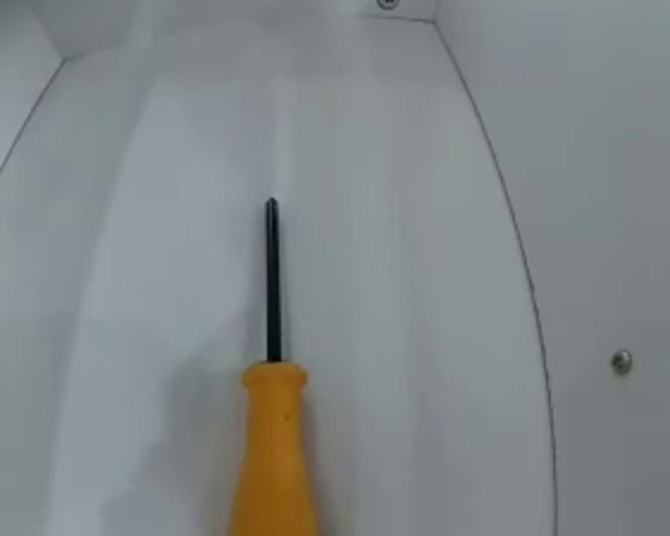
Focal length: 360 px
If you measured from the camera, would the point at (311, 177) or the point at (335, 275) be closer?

The point at (335, 275) is closer to the camera.

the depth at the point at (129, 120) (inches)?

7.2 inches from the camera.

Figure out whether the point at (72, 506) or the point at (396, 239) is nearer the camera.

The point at (72, 506) is in front.

